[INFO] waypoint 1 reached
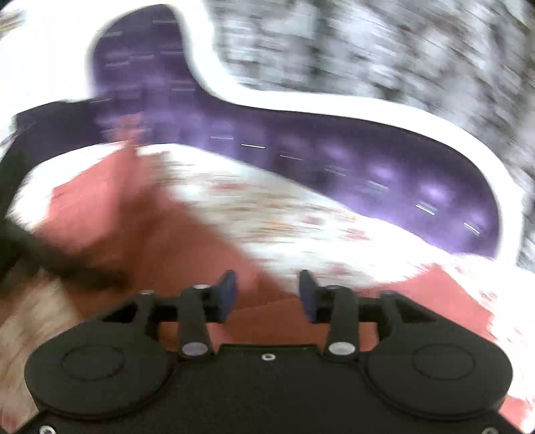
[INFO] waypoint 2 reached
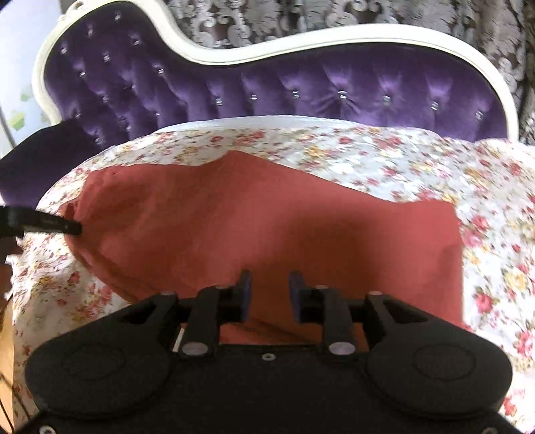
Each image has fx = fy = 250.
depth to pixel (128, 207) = 31.0 centimetres.
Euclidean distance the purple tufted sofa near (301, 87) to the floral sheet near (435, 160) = 28.5 centimetres.
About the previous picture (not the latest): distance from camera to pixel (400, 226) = 40.3 centimetres.
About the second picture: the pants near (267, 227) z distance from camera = 24.0 centimetres.
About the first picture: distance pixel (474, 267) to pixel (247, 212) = 37.2 centimetres.
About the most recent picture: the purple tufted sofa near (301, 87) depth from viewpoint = 43.7 centimetres.
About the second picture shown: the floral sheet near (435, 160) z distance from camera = 31.2 centimetres.
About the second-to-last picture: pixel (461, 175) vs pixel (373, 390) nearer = Pixel (373, 390).
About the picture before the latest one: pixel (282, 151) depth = 48.0 centimetres.
